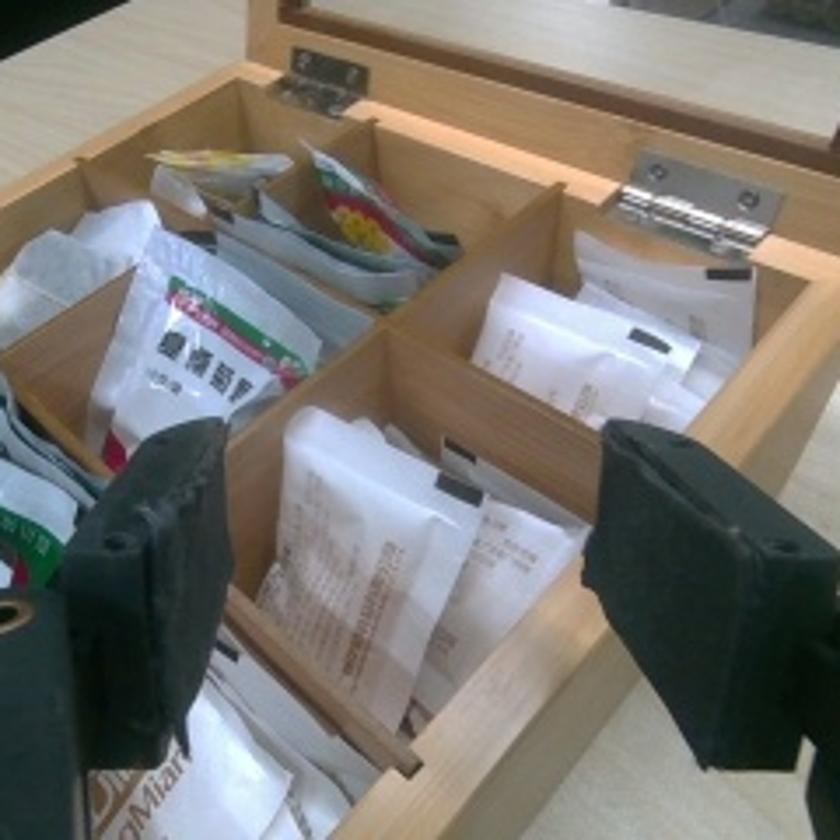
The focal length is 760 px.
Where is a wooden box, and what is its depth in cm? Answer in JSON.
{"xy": [509, 148], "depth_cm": 22.1}
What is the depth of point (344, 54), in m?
0.25
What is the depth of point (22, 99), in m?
0.46
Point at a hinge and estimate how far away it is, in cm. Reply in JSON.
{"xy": [715, 211], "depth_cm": 18.9}
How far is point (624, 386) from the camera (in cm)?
18.1
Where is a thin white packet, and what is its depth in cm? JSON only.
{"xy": [383, 516], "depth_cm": 15.1}
